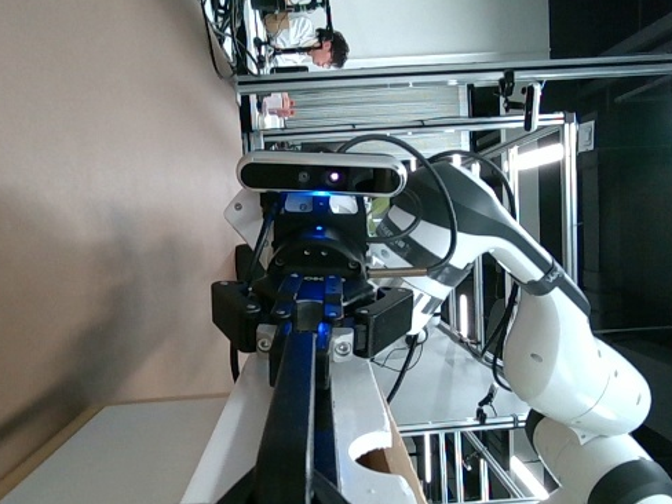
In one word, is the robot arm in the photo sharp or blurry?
Sharp
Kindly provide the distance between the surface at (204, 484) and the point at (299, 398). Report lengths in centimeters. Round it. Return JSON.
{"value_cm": 4}
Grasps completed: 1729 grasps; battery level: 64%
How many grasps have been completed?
1729 grasps
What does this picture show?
It shows a sideways view of a white and grey robot arm with a black gripper and a camera, surrounded by metal frames, with a person in the background.
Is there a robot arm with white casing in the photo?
Yes, a robot arm with white casing is in view.
